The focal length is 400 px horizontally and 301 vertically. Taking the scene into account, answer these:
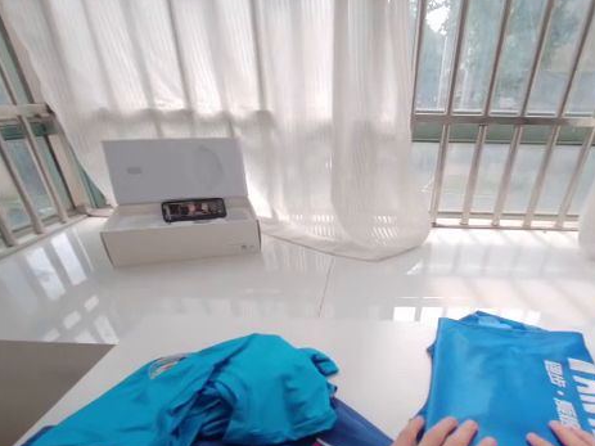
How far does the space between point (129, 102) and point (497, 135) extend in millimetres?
1006

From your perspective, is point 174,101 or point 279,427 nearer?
point 279,427

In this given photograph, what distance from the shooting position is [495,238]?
1172 mm

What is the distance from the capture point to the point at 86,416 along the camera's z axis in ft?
1.50

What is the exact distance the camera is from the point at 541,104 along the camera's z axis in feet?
3.27

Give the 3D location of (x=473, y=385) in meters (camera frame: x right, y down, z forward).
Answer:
(0.219, 0.268, 0.451)

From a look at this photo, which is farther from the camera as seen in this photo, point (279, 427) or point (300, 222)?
point (300, 222)

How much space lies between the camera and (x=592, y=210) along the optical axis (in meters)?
0.95

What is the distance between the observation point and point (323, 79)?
1.01m

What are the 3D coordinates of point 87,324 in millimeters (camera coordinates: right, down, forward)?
(-743, 488, 1562)

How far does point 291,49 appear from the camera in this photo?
3.292 feet

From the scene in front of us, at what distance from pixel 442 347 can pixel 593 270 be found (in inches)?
26.49

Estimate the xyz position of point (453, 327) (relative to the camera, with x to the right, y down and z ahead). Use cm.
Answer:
(23.6, 20.9, 56.0)

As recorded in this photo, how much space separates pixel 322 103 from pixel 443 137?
13.73 inches

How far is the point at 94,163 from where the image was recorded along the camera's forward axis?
131.5 cm

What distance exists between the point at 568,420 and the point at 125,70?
1320 mm

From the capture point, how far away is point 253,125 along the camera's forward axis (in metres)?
1.17

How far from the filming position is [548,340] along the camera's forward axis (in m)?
0.52

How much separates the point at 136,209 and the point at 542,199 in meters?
1.18

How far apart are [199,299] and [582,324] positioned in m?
1.32
